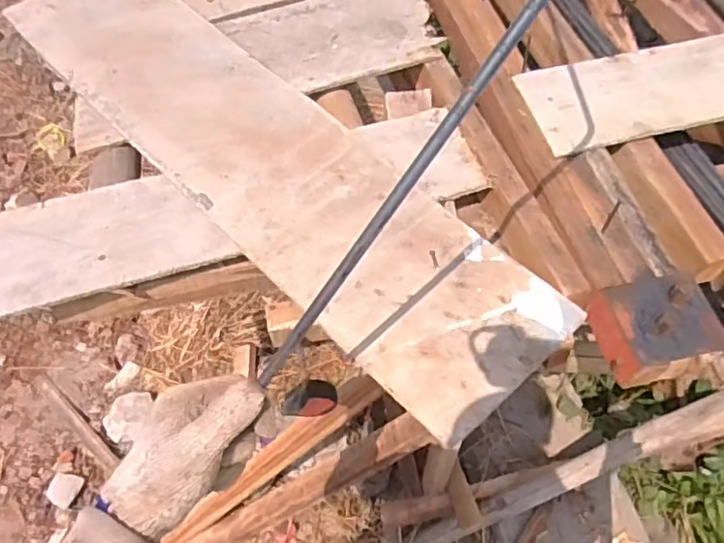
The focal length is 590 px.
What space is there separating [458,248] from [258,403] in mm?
326

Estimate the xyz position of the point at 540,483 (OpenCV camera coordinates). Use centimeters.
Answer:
(41.2, 49.1, 136.1)

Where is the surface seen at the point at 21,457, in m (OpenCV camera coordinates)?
(-0.928, 0.506, 1.563)

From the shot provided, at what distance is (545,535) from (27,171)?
6.836 feet

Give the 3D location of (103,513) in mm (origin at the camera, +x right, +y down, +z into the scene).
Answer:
(-174, 163, 385)

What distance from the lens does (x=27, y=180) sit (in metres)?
2.140

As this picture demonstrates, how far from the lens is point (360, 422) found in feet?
4.950

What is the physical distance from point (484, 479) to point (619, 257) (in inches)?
37.63

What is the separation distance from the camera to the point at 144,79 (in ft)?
2.707

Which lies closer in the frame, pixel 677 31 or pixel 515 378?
pixel 515 378

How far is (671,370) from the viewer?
0.603m

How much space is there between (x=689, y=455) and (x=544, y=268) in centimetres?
172.7

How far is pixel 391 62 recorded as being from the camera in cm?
83.3

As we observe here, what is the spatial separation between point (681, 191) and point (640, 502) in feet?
4.670

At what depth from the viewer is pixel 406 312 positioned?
605 millimetres

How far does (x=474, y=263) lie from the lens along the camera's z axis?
0.644m

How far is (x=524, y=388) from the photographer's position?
62.31 inches

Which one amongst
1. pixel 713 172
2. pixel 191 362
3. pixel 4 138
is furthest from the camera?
pixel 4 138

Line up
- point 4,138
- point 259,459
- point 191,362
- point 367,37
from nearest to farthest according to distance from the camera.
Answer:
point 367,37
point 259,459
point 191,362
point 4,138

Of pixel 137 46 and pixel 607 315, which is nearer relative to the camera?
pixel 607 315

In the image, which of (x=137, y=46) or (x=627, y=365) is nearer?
(x=627, y=365)

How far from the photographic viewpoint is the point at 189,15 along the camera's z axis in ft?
2.936

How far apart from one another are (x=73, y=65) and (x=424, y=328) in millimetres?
633
